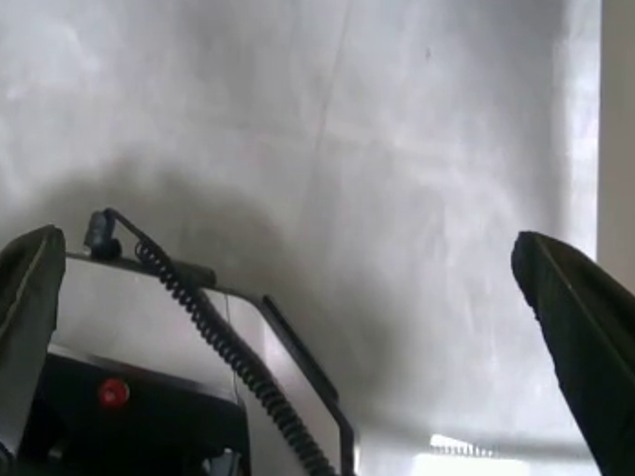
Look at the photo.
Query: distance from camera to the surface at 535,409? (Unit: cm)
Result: 73.4
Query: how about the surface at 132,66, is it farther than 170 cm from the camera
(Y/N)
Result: N
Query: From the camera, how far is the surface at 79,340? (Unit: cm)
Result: 53.4
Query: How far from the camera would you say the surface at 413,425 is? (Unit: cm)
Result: 74.3
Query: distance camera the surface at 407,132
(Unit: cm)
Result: 76.2
